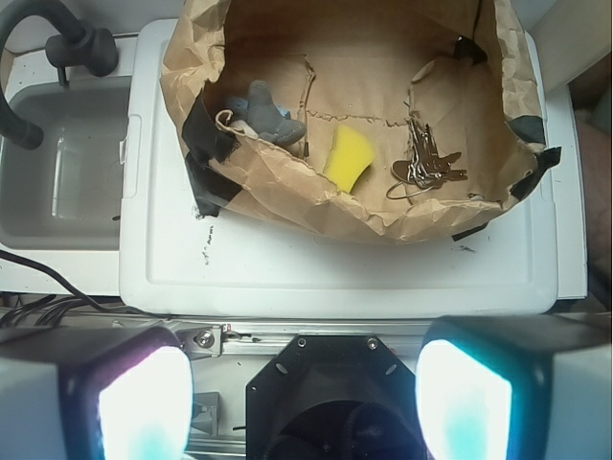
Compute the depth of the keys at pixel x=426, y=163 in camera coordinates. I'd say 29.1 cm.
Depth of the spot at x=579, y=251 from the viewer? That's 29.0 cm.
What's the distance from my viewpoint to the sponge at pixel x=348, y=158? Approximately 27.6 cm.
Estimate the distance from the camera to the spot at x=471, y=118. It's about 29.7 cm away.
